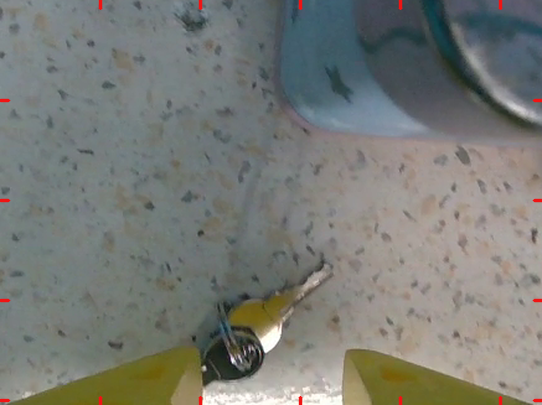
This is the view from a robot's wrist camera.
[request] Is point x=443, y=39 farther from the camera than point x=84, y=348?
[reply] no
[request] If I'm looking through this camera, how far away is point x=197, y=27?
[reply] about 10.5 cm
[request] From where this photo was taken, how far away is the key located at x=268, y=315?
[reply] about 11.3 cm
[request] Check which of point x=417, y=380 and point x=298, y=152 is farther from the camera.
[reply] point x=298, y=152
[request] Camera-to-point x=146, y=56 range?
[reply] about 10.4 cm
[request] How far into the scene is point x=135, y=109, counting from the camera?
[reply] about 10.5 cm
